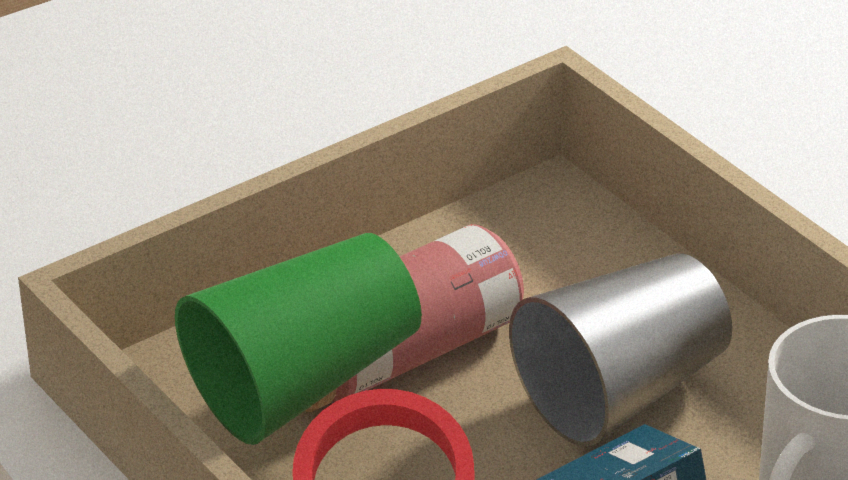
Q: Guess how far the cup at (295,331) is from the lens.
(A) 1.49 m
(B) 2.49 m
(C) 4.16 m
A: (A)
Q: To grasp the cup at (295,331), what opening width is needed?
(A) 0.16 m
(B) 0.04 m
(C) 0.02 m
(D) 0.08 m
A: (D)
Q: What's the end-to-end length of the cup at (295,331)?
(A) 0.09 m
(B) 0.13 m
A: (B)
